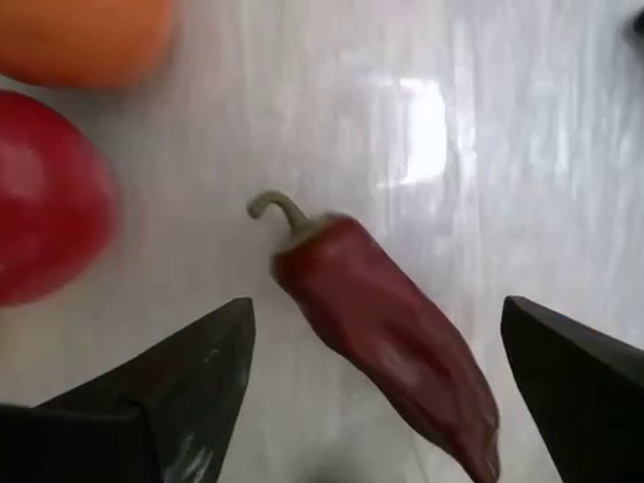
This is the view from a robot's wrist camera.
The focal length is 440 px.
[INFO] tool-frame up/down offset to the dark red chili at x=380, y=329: down by 0.03 m
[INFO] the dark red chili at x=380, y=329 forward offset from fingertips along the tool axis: 0.04 m
